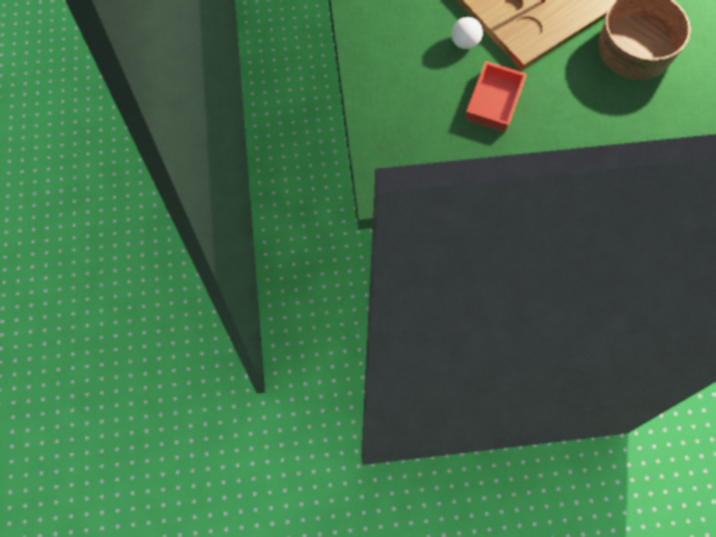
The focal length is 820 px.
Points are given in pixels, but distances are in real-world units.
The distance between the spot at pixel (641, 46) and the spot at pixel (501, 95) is 0.22 meters.
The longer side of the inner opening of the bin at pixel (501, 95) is 0.08 meters.
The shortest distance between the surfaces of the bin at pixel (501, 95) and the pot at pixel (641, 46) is 0.12 meters.
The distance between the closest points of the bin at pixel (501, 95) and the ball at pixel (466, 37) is 0.03 meters.
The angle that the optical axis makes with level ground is 68 deg.
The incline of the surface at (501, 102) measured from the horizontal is 0 deg.
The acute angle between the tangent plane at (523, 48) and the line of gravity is 90 deg.
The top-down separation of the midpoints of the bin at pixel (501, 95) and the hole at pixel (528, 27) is 0.13 meters.
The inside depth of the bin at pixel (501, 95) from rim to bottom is 0.02 meters.
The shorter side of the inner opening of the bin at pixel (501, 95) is 0.05 meters.
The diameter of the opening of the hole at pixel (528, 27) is 0.04 meters.
